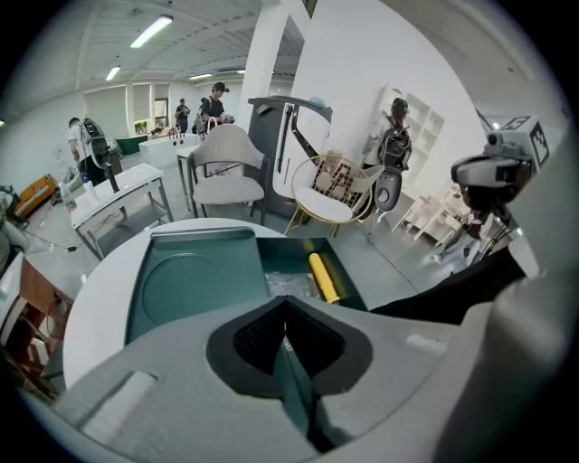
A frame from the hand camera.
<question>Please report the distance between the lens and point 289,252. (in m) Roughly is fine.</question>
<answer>About 0.24 m.</answer>
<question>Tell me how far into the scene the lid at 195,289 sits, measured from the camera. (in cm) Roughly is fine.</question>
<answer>It's 12 cm away.</answer>
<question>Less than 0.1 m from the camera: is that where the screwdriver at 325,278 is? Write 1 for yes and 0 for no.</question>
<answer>0</answer>
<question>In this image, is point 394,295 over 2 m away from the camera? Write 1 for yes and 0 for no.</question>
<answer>0</answer>
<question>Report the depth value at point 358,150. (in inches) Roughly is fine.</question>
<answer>75 in.</answer>
